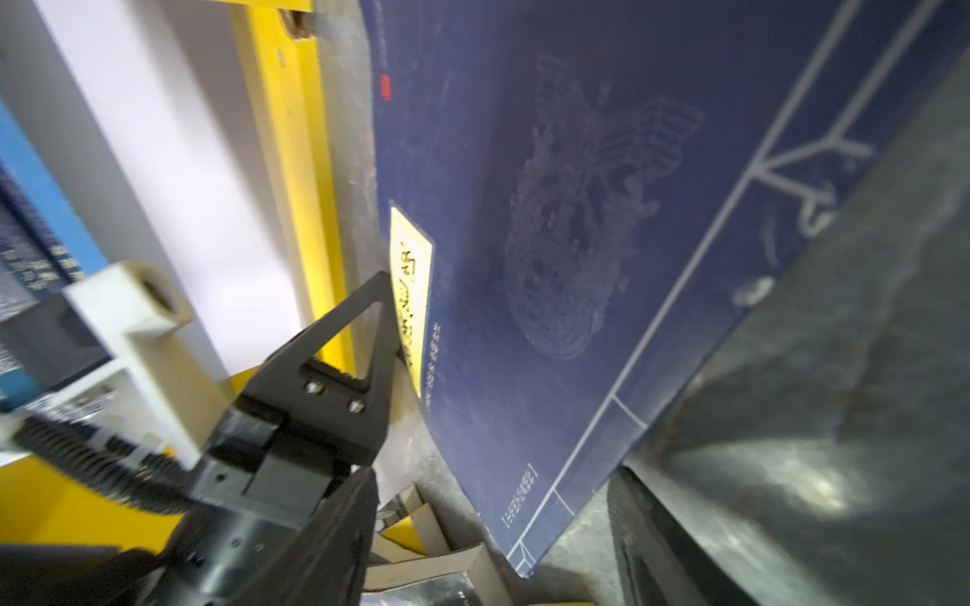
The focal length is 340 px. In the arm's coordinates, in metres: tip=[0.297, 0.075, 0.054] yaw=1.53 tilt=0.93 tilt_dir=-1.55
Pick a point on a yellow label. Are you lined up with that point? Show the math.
Yellow label: at (412, 249)
Going straight down, the gripper lands at: (571, 420)
Error right in the image ≈ -0.086 m
Error up in the image ≈ 0.032 m
Image right, in the arm's axes = (cos(yaw), sin(yaw)) = (cos(1.53), sin(1.53)) = (0.041, 0.999)
Image up, in the arm's axes = (-sin(yaw), cos(yaw)) = (-0.999, 0.041)
Move = error right * image right + error up * image up = -0.086 * (0.041, 0.999) + 0.032 * (-0.999, 0.041) = (-0.035, -0.085) m
Target = tip + move = (0.297, 0.075) + (-0.035, -0.085) = (0.262, -0.010) m
Length of the move = sqrt((-0.035)^2 + (-0.085)^2) = 0.092 m
Lined up (within 0.02 m)? 0.092 >= 0.02, so no
